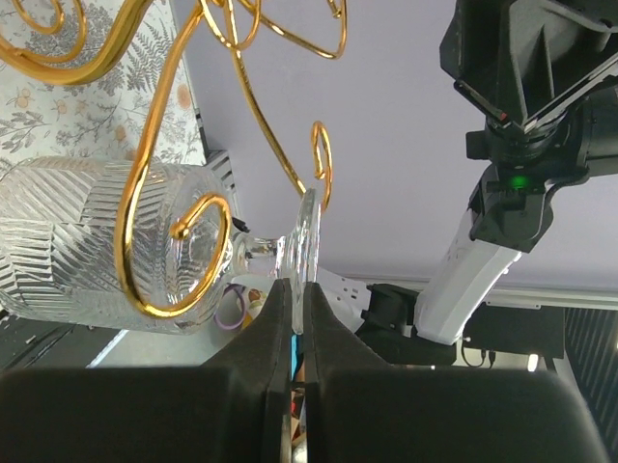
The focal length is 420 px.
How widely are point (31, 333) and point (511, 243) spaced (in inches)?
19.68

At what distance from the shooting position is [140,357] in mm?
593

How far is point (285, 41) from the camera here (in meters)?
0.710

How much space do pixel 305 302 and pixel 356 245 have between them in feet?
2.518

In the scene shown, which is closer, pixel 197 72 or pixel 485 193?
pixel 485 193

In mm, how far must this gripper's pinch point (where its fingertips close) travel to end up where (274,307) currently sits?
37

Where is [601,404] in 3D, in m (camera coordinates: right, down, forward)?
(2.889, 1.715, 4.050)

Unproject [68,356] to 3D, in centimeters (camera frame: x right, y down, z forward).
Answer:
(-27.8, 14.4, 47.1)

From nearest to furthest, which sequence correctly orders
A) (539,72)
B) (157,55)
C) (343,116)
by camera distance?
(539,72) → (157,55) → (343,116)

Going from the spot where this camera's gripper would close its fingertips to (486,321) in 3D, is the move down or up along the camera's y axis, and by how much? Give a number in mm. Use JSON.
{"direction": "down", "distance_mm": 192}

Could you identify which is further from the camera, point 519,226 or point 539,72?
point 519,226

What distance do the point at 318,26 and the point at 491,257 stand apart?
1.580ft

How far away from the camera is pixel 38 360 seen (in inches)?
17.13

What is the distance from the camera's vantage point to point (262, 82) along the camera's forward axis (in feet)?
2.479

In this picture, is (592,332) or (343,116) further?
(592,332)

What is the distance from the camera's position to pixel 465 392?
0.032 m

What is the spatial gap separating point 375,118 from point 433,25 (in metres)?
0.169

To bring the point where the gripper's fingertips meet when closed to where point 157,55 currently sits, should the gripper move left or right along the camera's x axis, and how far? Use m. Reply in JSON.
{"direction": "left", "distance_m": 0.225}

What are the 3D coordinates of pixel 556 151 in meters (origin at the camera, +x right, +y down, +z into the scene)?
(0.204, -0.066, 0.340)

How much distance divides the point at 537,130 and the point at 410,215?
1.665 ft

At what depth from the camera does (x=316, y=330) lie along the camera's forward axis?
0.316 feet

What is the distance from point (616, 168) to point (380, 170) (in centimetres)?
47.0

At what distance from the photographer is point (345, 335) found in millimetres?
93

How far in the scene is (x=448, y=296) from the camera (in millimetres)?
480

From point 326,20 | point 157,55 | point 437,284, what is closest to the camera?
point 437,284

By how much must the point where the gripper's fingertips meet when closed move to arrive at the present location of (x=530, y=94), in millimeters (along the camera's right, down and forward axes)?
(137, -104, 101)

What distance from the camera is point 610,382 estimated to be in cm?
393.7
